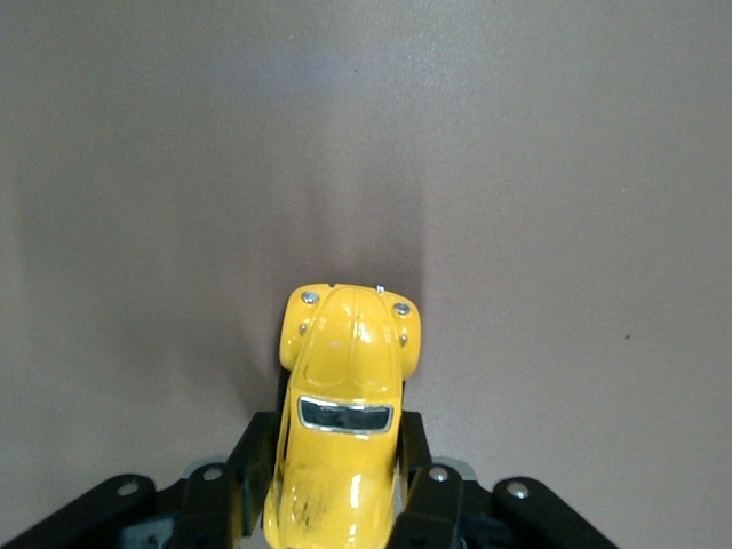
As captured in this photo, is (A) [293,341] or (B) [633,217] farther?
(B) [633,217]

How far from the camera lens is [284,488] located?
0.134m

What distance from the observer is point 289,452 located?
0.134m

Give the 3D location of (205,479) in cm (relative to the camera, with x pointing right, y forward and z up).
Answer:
(-4.2, 11.3, -5.3)

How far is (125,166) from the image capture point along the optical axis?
14.8cm

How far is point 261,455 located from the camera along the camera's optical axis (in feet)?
0.443

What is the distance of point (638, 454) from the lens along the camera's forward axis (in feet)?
0.594

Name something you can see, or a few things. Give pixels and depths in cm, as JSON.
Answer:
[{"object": "car", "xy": [341, 424], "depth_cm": 13.2}]

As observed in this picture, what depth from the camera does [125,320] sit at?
0.505 feet

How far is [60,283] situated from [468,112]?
0.154 m

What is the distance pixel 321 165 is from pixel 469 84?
0.060 metres

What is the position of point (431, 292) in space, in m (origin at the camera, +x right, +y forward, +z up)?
(0.023, 0.164, -0.006)

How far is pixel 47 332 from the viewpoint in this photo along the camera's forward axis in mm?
152

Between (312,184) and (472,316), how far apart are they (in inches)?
3.00

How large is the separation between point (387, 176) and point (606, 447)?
0.462 feet

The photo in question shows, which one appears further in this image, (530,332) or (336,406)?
(530,332)

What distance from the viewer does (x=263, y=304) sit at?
158 mm
